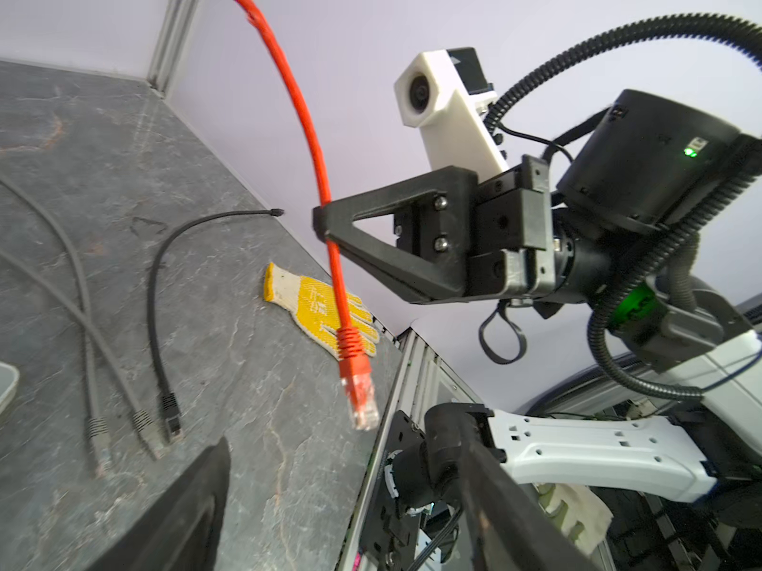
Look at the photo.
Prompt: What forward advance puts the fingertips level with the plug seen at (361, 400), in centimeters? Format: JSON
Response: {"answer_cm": 4.5}

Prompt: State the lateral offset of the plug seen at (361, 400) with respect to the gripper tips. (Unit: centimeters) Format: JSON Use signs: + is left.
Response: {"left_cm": -1.3}

